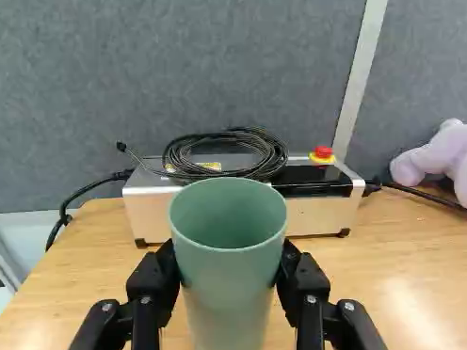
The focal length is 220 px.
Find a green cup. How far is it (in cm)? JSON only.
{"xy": [228, 220], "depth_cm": 18.2}
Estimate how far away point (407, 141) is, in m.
0.53
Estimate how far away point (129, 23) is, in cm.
35.6
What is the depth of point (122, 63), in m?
0.38
